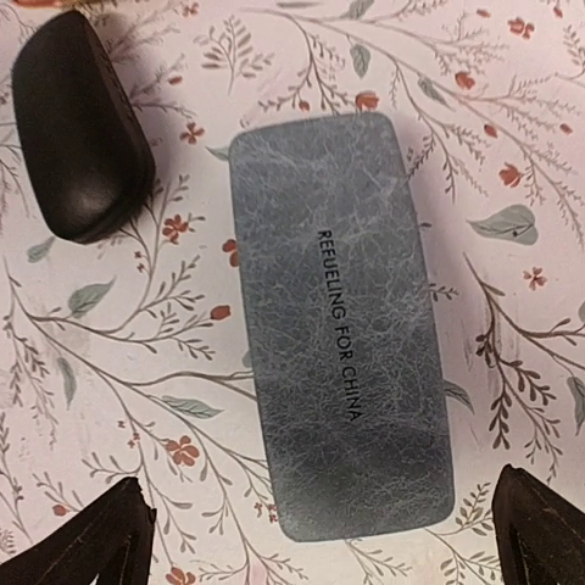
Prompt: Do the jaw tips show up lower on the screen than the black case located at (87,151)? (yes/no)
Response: Yes.

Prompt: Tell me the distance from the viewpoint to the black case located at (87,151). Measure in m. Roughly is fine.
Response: About 0.16m.

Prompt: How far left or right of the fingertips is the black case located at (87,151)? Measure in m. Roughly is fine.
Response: Left by 0.10m.

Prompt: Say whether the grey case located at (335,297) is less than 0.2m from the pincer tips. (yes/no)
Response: Yes.

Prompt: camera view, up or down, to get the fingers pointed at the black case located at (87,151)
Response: Up.

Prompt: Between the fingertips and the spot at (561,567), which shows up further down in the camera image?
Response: The spot at (561,567).

